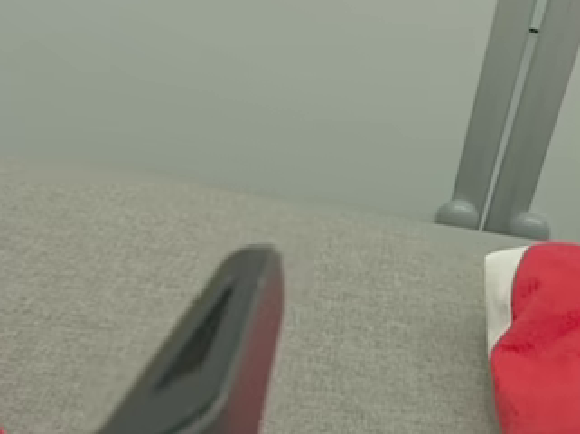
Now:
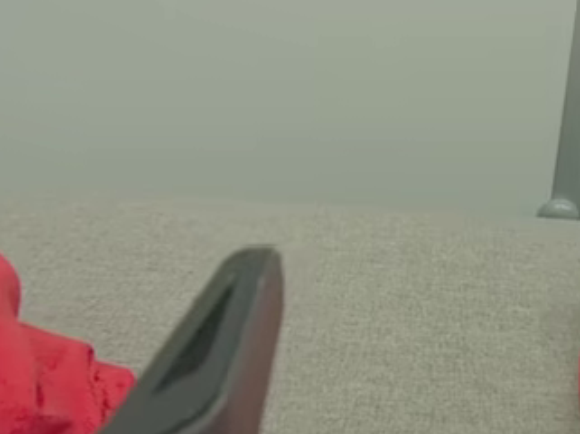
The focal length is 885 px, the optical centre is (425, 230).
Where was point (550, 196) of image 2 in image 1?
[451, 196]
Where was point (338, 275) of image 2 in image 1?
[210, 270]
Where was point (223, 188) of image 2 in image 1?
[107, 155]
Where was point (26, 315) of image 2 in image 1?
out of view
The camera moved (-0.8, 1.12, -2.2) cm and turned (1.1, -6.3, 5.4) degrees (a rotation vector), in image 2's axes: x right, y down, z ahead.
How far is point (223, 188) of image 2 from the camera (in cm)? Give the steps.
In image 1: (107, 155)
Lens distortion: small
Without the rotation = (107, 155) rotated by (-1.1, 6.3, -5.4) degrees = (209, 199)
Shift in x = 209 − 223 = -14 px
Pixels from centre = 209 − 425 = -216 px
Depth = (focal length × move right − pixels from centre × move ahead) / shift = (885 × (-0.8) − (-216) × (-2.2)) / (-14) = (-708 − 475.2) / (-14) = -1183.2 / (-14) = 84.5 cm
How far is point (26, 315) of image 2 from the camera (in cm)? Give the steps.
In image 1: out of view, so can't triangulate
Estimated depth ≈ 38.1 cm
